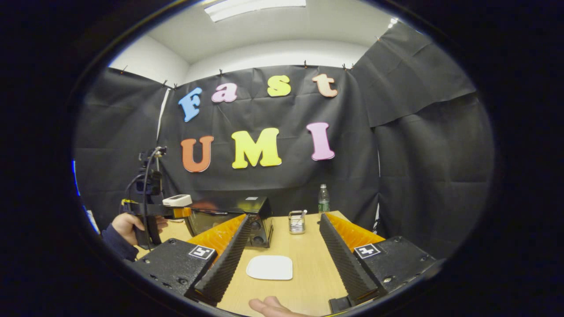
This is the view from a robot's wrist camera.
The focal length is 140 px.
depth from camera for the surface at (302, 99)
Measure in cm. Roughly 100.4 centimeters from the viewpoint.
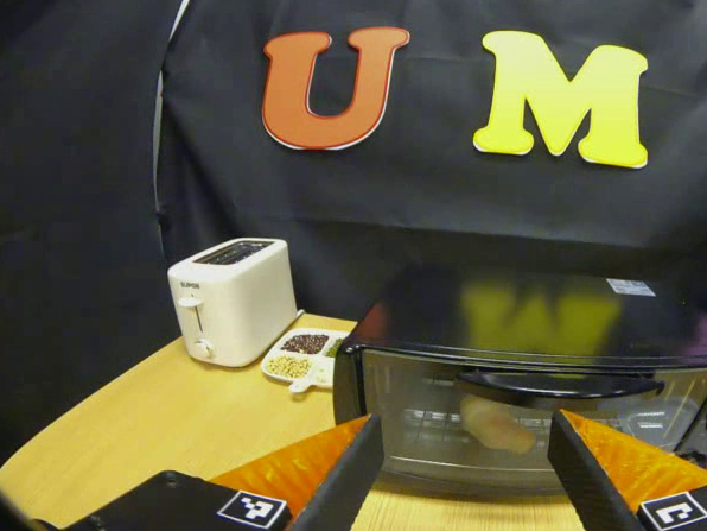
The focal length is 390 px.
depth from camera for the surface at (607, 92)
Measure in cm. Roughly 49.0 centimeters from the viewpoint.
